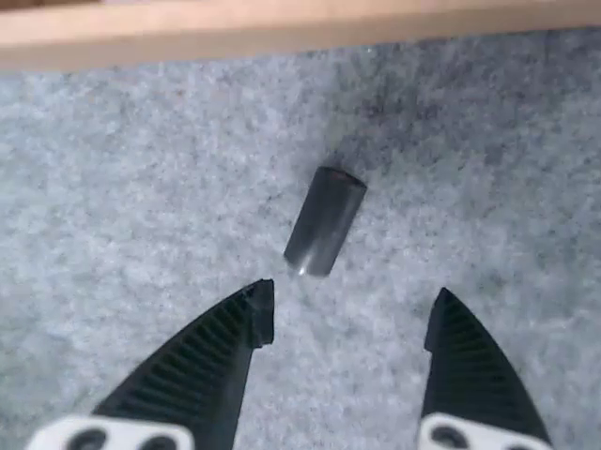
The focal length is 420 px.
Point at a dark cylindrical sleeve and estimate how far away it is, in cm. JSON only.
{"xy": [336, 192], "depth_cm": 13.7}
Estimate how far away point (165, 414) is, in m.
0.081
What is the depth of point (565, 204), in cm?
15.2
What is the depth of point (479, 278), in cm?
16.1
